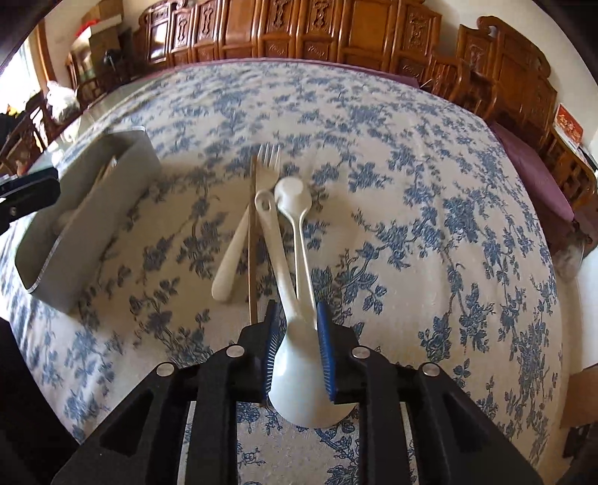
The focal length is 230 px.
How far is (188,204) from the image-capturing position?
19.6cm

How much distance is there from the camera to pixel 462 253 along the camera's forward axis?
0.17 metres

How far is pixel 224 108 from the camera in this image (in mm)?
303

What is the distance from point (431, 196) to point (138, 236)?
0.963ft

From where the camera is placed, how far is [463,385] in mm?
116

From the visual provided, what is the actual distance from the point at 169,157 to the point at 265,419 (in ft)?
0.95

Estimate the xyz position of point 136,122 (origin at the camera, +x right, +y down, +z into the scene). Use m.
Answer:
(-0.310, -0.250, 0.311)

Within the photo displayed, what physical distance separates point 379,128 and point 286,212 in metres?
0.21

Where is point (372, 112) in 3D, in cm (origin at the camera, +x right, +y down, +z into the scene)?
(11.8, -22.0, 30.3)

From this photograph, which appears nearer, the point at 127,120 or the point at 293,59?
the point at 127,120

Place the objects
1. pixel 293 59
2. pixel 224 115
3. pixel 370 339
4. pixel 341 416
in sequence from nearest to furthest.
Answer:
pixel 341 416 → pixel 370 339 → pixel 224 115 → pixel 293 59

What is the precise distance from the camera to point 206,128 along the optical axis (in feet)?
0.89

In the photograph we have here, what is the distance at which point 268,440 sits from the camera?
0.10 metres

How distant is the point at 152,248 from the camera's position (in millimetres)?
171

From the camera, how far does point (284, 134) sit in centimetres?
25.5

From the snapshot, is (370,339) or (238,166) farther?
(238,166)

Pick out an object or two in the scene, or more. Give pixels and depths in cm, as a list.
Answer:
- thin wooden chopstick (252, 242): 17.1 cm
- white plastic fork (243, 224): 17.7 cm
- counter (429, 186): 21.6 cm
- white plastic spoon (299, 372): 11.3 cm

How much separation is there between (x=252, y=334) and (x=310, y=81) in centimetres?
47.3
